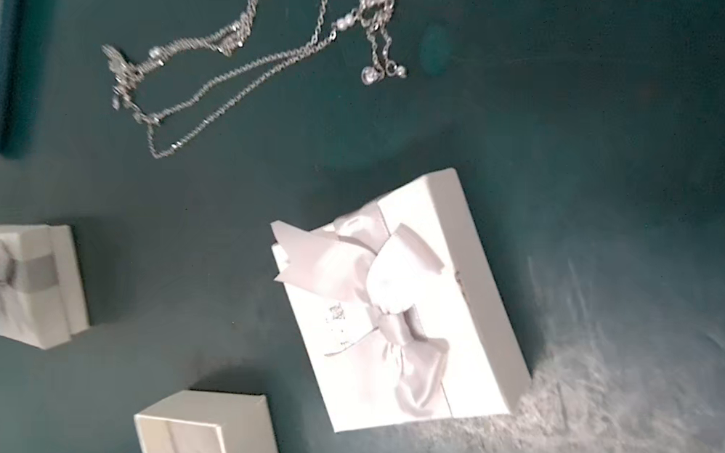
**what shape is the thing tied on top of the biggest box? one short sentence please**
it's tied in the shape of a bow with loose tails.

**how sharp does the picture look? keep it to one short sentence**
it's a bit soft and blurry, without much fine detail.

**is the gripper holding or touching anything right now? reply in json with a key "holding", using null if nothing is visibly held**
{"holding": null}

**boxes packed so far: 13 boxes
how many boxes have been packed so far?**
13 boxes

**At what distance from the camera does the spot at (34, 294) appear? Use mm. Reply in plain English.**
The spot at (34, 294) sits 307 mm from the camera.

